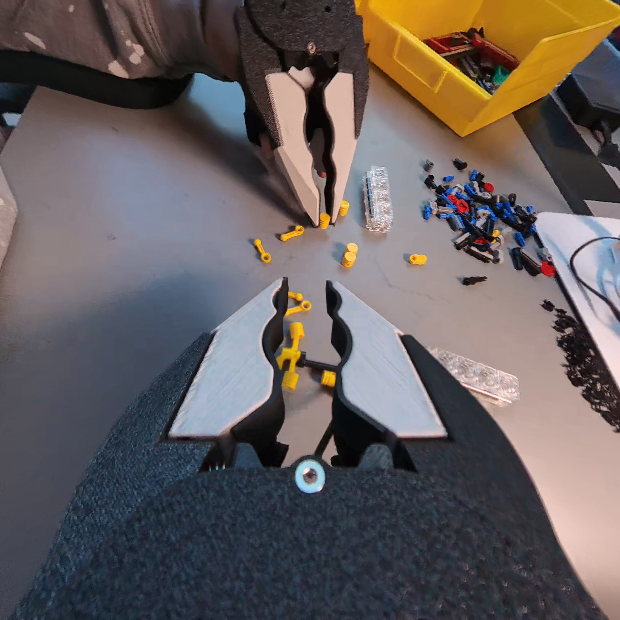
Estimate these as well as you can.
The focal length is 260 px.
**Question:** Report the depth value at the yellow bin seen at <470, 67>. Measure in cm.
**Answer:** Close to 40.6 centimetres.

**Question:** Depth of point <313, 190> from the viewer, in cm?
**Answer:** Approximately 20.2 centimetres.

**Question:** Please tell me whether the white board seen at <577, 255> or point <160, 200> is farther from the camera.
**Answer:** The white board seen at <577, 255> is more distant.

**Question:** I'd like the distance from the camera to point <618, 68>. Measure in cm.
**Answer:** 279.6 centimetres from the camera.

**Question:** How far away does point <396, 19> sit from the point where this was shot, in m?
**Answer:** Its depth is about 0.364 metres.

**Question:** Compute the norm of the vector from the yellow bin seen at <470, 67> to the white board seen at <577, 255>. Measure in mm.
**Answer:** My estimate is 346 millimetres.

